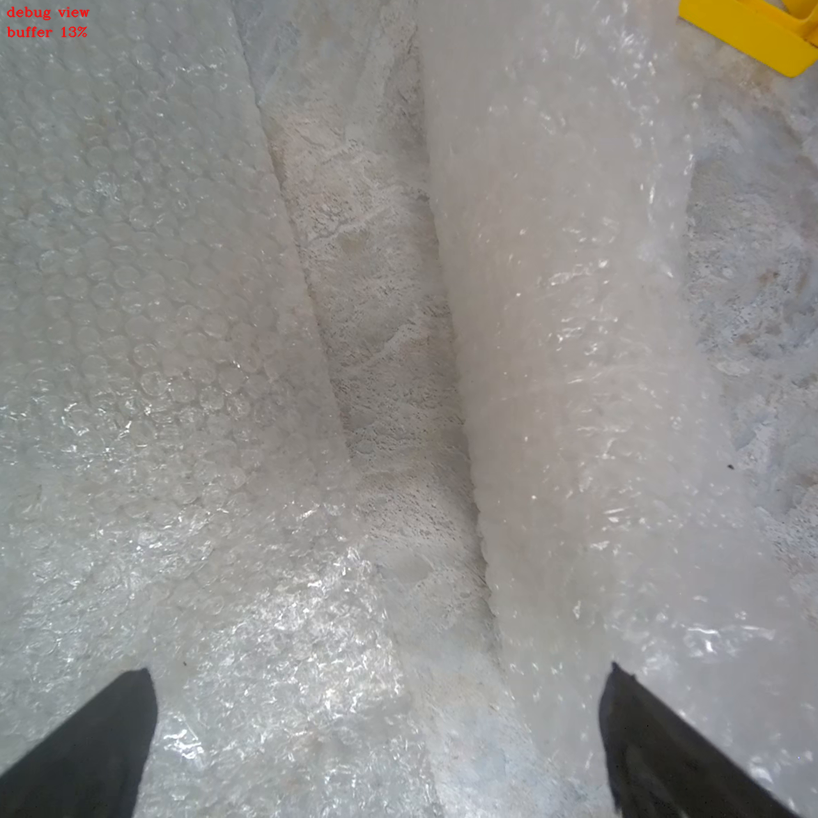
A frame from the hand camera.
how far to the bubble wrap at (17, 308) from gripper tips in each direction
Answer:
left 13.9 cm, up 4.0 cm, forward 11.2 cm
